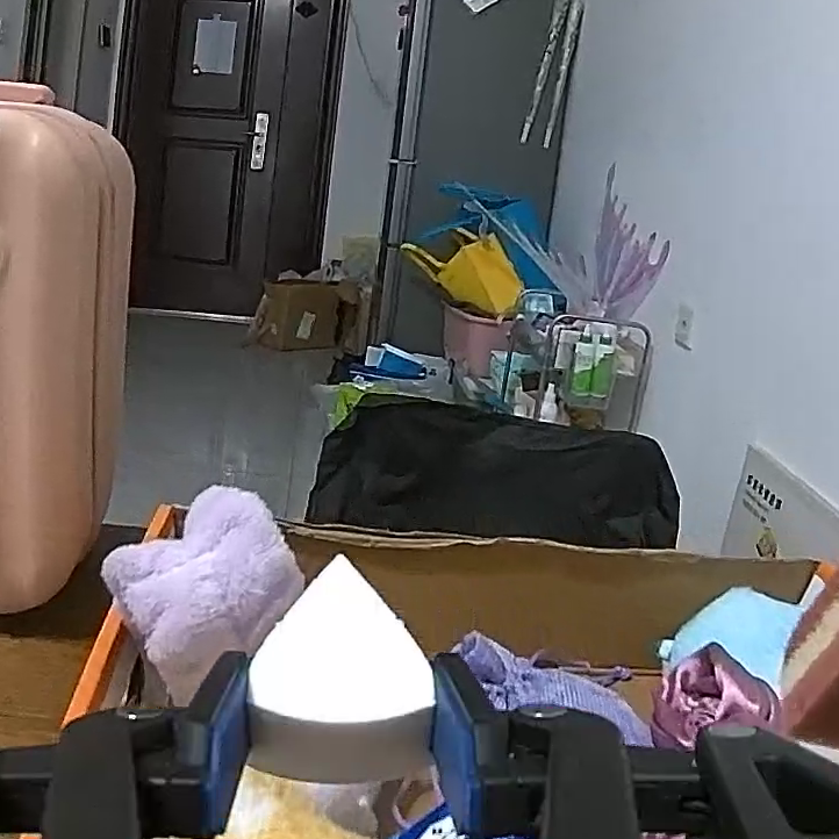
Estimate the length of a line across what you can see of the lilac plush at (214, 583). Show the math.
True size ≈ 5.0 cm
Edge pixels: (137, 635), (283, 539)
Size in pixels = √((283 - 137)² + (635 - 539)²) = 175 px
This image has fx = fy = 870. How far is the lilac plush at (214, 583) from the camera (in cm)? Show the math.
Depth = focal length × true size / size in pixels = 870 × 5.0 / 175 = 24.9 cm
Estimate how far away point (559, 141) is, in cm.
276.2
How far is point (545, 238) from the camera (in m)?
2.832
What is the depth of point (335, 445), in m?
1.163
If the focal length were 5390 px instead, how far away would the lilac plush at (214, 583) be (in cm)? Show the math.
Depth = focal length × true size / size in pixels = 5390 × 5.0 / 175 = 154.0 cm
